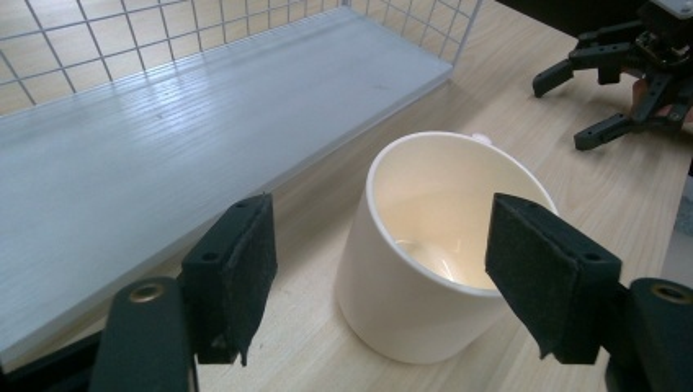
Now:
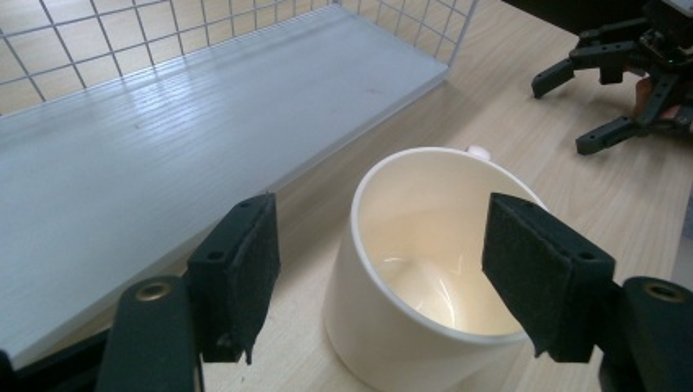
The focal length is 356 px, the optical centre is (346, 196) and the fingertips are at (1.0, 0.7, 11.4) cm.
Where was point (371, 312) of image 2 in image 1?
[386, 283]
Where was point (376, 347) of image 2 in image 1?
[388, 310]
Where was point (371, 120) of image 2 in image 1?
[379, 114]
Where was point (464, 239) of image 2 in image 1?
[468, 220]
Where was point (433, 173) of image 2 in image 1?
[440, 157]
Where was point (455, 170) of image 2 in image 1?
[460, 154]
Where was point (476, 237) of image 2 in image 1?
[480, 221]
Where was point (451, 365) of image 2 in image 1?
[458, 324]
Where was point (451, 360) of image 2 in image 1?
[458, 318]
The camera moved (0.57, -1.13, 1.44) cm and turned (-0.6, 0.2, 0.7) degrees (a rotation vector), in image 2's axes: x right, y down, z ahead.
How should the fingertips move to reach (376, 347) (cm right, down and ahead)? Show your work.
Same point in image 1: (388, 310)
Lens distortion: small
Corrected for the turn = (388, 310) rotated by (0.6, -0.2, -0.7) degrees = (388, 305)
Parallax in y = 305 − 347 = -42 px
Pixels from centre = 305 − 196 = 109 px
Depth = (focal length × move down − pixels from centre × move ahead) / parallax = (356 × (-1.13) − 109 × 1.44) / (-42) = (-402.28 − 156.96) / (-42) = -559.24 / (-42) = 13.3 cm
Right of the camera = (x − centre x) × depth / focal length = (376 − 346) × 13.3 / 356 = 1.1 cm
Down from the camera = (y − centre y) × depth / focal length = (347 − 196) × 13.3 / 356 = 5.6 cm
From the fingertips = (right, down, depth) − fingertips = (1.1, 5.6, 13.3) − (1.0, 0.7, 11.4) = (0.1, 4.9, 1.9) cm
Between the fingers? no
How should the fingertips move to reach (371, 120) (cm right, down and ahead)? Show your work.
Same point in image 1: (379, 114)
Lens distortion: small
Corrected for the turn = (379, 114) rotated by (0.6, -0.2, -0.7) degrees = (377, 110)
Parallax in y = 110 − 120 = -10 px
Pixels from centre = 110 − 196 = -86 px
Depth = (focal length × move down − pixels from centre × move ahead) / parallax = (356 × (-1.13) − (-86) × 1.44) / (-10) = (-402.28 − (-123.84)) / (-10) = -278.44 / (-10) = 27.8 cm
Right of the camera = (x − centre x) × depth / focal length = (371 − 346) × 27.8 / 356 = 2.0 cm
Down from the camera = (y − centre y) × depth / focal length = (120 − 196) × 27.8 / 356 = -5.9 cm
From the fingertips = (right, down, depth) − fingertips = (2.0, -5.9, 27.8) − (1.0, 0.7, 11.4) = (1.0, -6.6, 16.4) cm
Between the fingers? no
